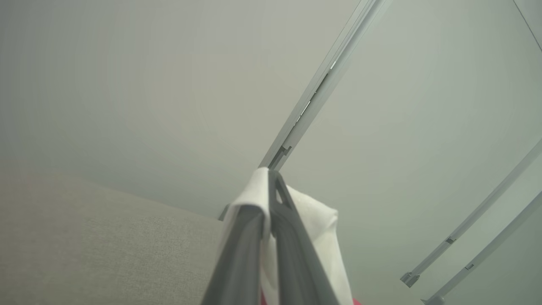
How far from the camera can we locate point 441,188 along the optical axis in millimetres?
862

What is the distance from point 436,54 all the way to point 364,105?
0.273 m

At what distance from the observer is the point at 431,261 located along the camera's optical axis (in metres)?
1.055

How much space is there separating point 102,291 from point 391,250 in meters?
1.106

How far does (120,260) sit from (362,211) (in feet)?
2.678

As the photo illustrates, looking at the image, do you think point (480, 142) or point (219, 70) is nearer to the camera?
point (219, 70)

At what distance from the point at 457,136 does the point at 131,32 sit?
1094 mm

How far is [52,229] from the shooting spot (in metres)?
0.212

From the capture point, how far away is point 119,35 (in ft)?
1.511

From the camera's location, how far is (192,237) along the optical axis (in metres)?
0.318

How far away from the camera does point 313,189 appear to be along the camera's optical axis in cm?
75.2

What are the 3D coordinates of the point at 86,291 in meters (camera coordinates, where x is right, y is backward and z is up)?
(-0.170, -0.181, -0.119)

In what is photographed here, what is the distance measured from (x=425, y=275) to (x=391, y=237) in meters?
0.417

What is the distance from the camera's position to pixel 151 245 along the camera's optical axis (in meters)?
0.263

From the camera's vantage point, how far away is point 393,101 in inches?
26.24

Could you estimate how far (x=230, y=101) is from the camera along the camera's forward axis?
0.571 metres

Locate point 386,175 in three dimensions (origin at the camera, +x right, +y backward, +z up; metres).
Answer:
(0.438, -0.782, -0.049)

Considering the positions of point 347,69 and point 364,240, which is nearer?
point 347,69

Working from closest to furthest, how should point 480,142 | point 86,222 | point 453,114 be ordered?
point 86,222 < point 453,114 < point 480,142

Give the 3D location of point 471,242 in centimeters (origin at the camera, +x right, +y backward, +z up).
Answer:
(101.6, -100.8, -41.0)

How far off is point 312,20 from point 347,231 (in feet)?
2.538

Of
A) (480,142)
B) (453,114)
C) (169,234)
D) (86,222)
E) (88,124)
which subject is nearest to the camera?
(86,222)

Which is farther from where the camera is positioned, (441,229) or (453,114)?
(441,229)
